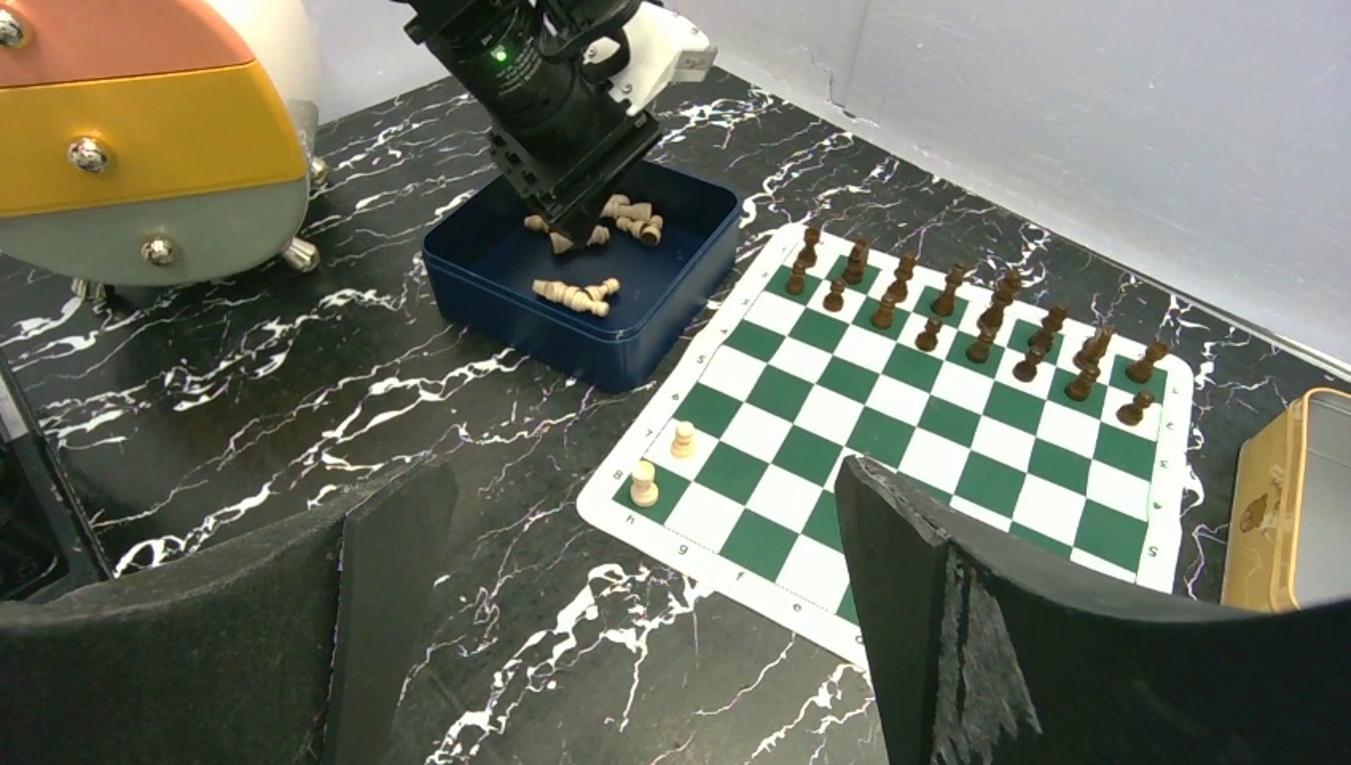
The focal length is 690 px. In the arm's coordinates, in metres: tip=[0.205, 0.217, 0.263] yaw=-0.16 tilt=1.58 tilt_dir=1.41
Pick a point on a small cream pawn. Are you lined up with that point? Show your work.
Small cream pawn: pixel (644, 474)
Going straight down, the gripper lands at: (659, 755)
Gap right in the image ≈ -0.009 m
Gap up in the image ≈ 0.143 m
Image right, in the arm's axes = (cos(yaw), sin(yaw)) = (cos(-0.16), sin(-0.16)) = (0.987, -0.159)
Image up, in the arm's axes = (-sin(yaw), cos(yaw)) = (0.159, 0.987)
Move = gap right × image right + gap up × image up = -0.009 × (0.987, -0.159) + 0.143 × (0.159, 0.987) = (0.014, 0.143) m
Target = tip + move = (0.205, 0.217) + (0.014, 0.143) = (0.219, 0.360) m
Length of the move = √(0.014² + 0.143²) = 0.144 m
Lined up (within 0.02 m)? 0.144 ≥ 0.02, so no
